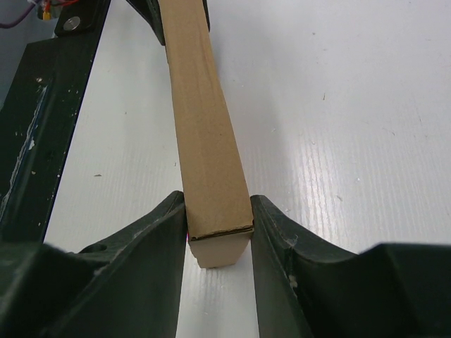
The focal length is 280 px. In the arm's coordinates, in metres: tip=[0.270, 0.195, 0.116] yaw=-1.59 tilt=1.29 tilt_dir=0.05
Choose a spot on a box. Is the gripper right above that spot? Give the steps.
Box: pixel (205, 141)
Spot straight below the gripper: (219, 201)
Gap right in the image ≈ -0.002 m
Gap up in the image ≈ 0.026 m
Image right, in the arm's axes = (cos(yaw), sin(yaw)) = (cos(-1.59), sin(-1.59)) = (-0.019, -1.000)
Image up, in the arm's axes = (-sin(yaw), cos(yaw)) = (1.000, -0.019)
Move = gap right × image right + gap up × image up = -0.002 × (-0.019, -1.000) + 0.026 × (1.000, -0.019) = (0.026, 0.002) m
Goal = tip + move = (0.270, 0.195) + (0.026, 0.002) = (0.296, 0.197) m
Length of the move = √(0.026² + 0.002²) = 0.026 m
Lined up (within 0.02 m)? 0.026 ≥ 0.02, so no
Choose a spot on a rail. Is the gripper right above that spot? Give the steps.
Rail: pixel (42, 105)
Spot straight below the gripper: (219, 201)
Gap right in the image ≈ -0.279 m
Gap up in the image ≈ 0.185 m
Image right, in the arm's axes = (cos(yaw), sin(yaw)) = (cos(-1.59), sin(-1.59)) = (-0.019, -1.000)
Image up, in the arm's axes = (-sin(yaw), cos(yaw)) = (1.000, -0.019)
Move = gap right × image right + gap up × image up = -0.279 × (-0.019, -1.000) + 0.185 × (1.000, -0.019) = (0.190, 0.275) m
Goal = tip + move = (0.270, 0.195) + (0.190, 0.275) = (0.460, 0.470) m
Length of the move = √(0.190² + 0.275²) = 0.334 m
Lined up (within 0.02 m)? 0.334 ≥ 0.02, so no
